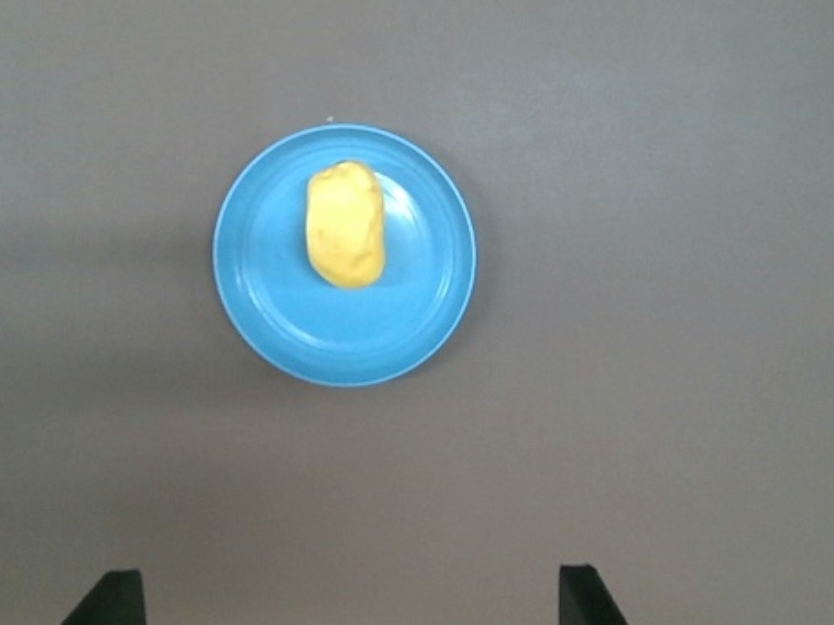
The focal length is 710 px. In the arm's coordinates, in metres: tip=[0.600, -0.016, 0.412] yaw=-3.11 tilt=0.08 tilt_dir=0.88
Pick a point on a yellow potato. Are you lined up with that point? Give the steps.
Yellow potato: at (344, 197)
Going straight down, the gripper lands at: (405, 312)
Gap right in the picture: about -0.040 m
Gap up in the picture: about 0.089 m
Picture right, in the arm's axes = (cos(yaw), sin(yaw)) = (cos(-3.11), sin(-3.11)) = (-1.000, -0.032)
Picture up, in the arm's axes = (-sin(yaw), cos(yaw)) = (0.032, -1.000)
Move = gap right * picture right + gap up * picture up = -0.040 * (-1.000, -0.032) + 0.089 * (0.032, -1.000) = (0.043, -0.088) m
Target = tip + move = (0.600, -0.016) + (0.043, -0.088) = (0.643, -0.104) m
Distance to move = sqrt(0.043^2 + (-0.088)^2) = 0.098 m
Lined up (within 0.02 m)? 0.098 >= 0.02, so no
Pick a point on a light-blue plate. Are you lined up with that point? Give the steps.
Light-blue plate: at (331, 337)
Going straight down, the gripper lands at: (405, 312)
Gap right in the picture: about -0.058 m
Gap up in the picture: about -0.019 m
Picture right, in the arm's axes = (cos(yaw), sin(yaw)) = (cos(-3.11), sin(-3.11)) = (-1.000, -0.032)
Picture up, in the arm's axes = (-sin(yaw), cos(yaw)) = (0.032, -1.000)
Move = gap right * picture right + gap up * picture up = -0.058 * (-1.000, -0.032) + (-0.019) * (0.032, -1.000) = (0.057, 0.021) m
Target = tip + move = (0.600, -0.016) + (0.057, 0.021) = (0.657, 0.005) m
Distance to move = sqrt(0.057^2 + 0.021^2) = 0.061 m
Lined up (within 0.02 m)? 0.061 >= 0.02, so no
